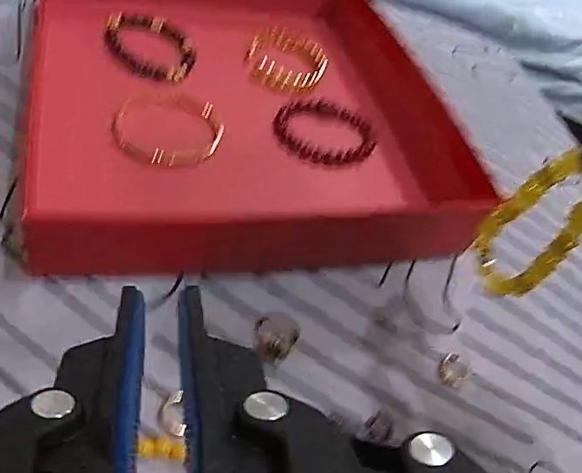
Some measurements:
How far away from the viewer does point (493,456) sit, in cm? Tell me briefly.
I'd say 24.6 cm.
How far away from the viewer does point (428,331) sit, in cm? Tell me briefly.
I'd say 27.7 cm.
How far away from the viewer does point (406,38) sit, in cm? Tell me briefly.
I'd say 46.0 cm.
How far away from the viewer does point (522,371) sit, in cm? Tell me briefly.
I'd say 28.3 cm.
How far away from the viewer does point (336,268) sit, in cm? Tell me briefly.
I'd say 27.7 cm.
How far away from the viewer does point (106,238) sit, in cm? Tell me briefly.
I'd say 19.8 cm.
What's the z-distance of point (35,429) from the camera, in cm? Tell me briefly.
Approximately 6.9 cm.
